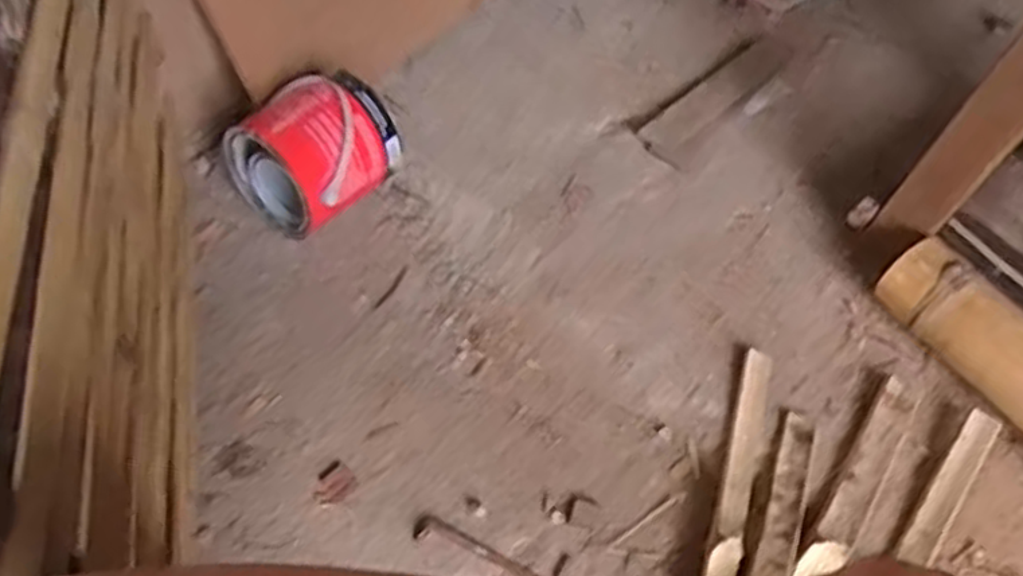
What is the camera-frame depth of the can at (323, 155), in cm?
112.0
